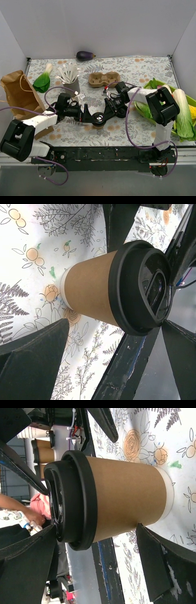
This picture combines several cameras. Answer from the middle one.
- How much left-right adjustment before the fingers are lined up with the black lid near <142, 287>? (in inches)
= right 0.8
